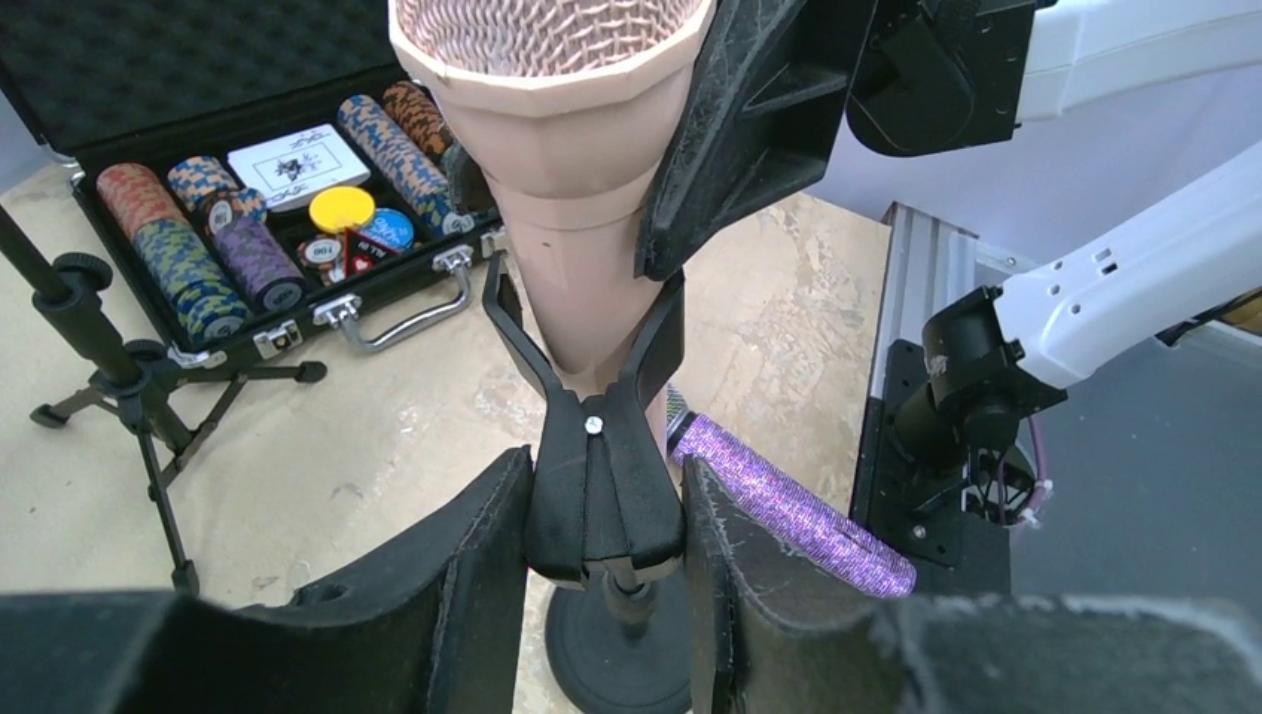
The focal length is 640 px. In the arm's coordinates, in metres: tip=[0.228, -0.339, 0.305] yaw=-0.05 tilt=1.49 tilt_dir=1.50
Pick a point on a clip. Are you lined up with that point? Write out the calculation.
Clip: pixel (600, 484)
Spot straight below the gripper: (606, 467)
Offset right in the image ~ -0.002 m
Offset up in the image ~ -0.011 m
Image right, in the arm's axes = (cos(yaw), sin(yaw)) = (cos(-0.05), sin(-0.05)) = (0.999, -0.050)
Image up, in the arm's axes = (-sin(yaw), cos(yaw)) = (0.050, 0.999)
Move = offset right * image right + offset up * image up = -0.002 * (0.999, -0.050) + (-0.011) * (0.050, 0.999) = (-0.003, -0.011) m
Goal = tip + move = (0.228, -0.339) + (-0.003, -0.011) = (0.225, -0.350) m
Distance to move = sqrt((-0.003)**2 + (-0.011)**2) = 0.011 m
Lined up (within 0.02 m)? 0.011 < 0.02, so yes
